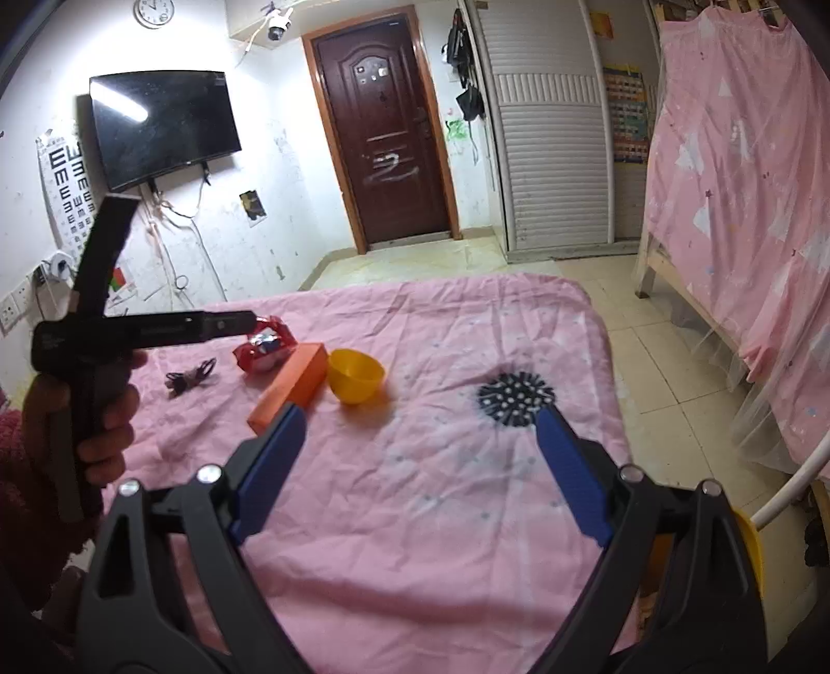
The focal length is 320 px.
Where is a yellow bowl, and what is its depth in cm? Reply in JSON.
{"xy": [355, 376], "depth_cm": 22.3}
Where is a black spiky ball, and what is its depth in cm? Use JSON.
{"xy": [516, 397], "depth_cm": 19.9}
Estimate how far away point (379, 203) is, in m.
2.525
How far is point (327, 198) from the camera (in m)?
2.461
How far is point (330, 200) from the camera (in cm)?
247.8
